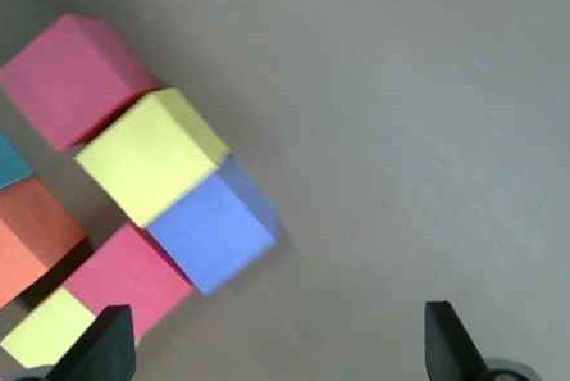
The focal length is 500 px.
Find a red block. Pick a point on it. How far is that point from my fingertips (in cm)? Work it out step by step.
Where the fingertips would meet: pixel (280, 308), depth ≈ 16.4 cm
Red block: pixel (72, 81), depth ≈ 29.3 cm
Ahead = object depth − fingertip depth = 29.3 − 16.4 = 12.9 cm
Right of the fingertips ≈ -13.2 cm
Down from the fingertips ≈ -8.7 cm
Total distance = √(ahead² + right² + down²) = √(12.9² + (-13.2)² + (-8.7)²) = 20.4 cm
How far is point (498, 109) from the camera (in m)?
0.368
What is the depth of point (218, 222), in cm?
31.2
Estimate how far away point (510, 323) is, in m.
0.391
